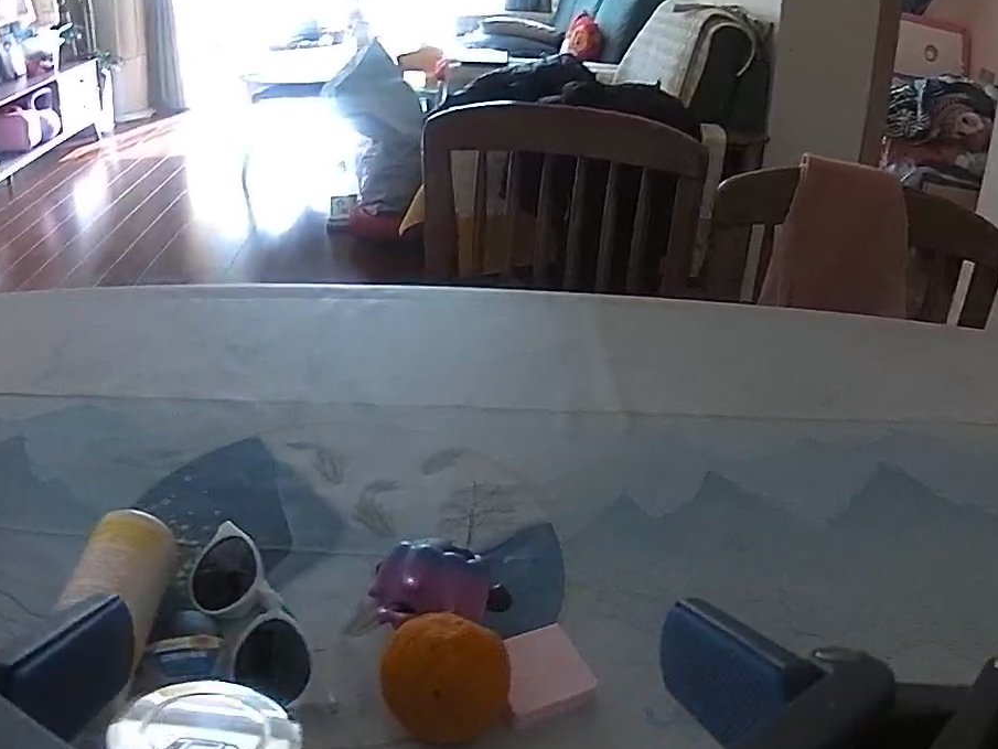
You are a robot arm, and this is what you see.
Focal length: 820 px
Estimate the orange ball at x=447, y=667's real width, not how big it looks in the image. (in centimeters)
5.1 cm.
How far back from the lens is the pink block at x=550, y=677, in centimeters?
34.7 cm.
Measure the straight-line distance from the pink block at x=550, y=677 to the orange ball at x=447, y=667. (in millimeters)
64 mm.
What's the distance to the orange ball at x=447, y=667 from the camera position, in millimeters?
309 mm.
